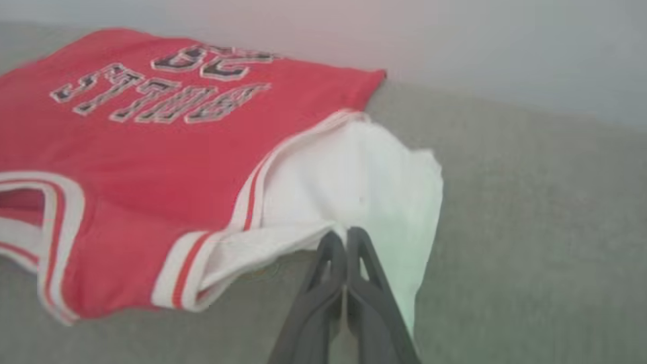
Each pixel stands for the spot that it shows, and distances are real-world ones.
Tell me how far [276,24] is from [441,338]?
39.7cm

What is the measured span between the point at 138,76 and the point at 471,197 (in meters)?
0.30

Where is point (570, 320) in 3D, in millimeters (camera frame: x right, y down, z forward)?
(128, 72, 165)

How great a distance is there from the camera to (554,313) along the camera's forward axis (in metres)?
0.17

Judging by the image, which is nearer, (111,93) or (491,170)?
(491,170)

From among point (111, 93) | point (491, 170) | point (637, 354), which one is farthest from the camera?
point (111, 93)

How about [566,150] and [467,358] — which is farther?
[566,150]

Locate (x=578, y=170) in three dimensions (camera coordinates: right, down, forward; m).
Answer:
(0.164, -0.007, 0.205)

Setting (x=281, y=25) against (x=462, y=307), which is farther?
(x=281, y=25)

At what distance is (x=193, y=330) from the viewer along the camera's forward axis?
17.9 centimetres

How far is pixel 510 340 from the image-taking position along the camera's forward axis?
0.17 meters

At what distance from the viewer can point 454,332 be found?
0.557 ft

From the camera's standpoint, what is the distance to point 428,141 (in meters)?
0.24

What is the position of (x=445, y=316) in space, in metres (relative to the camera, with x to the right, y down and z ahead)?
(0.065, 0.071, 0.174)

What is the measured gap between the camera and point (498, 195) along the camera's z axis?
0.666ft

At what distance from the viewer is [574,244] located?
0.18m

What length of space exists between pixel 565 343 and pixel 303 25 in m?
0.40

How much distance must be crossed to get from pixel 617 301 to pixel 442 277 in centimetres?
9.1

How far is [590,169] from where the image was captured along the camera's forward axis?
0.20 metres

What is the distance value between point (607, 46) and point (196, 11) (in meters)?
0.48

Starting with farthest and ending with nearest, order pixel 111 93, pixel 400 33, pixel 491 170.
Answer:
pixel 400 33 > pixel 111 93 > pixel 491 170

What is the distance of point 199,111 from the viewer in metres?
0.26

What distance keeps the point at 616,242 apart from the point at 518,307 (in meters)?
0.07
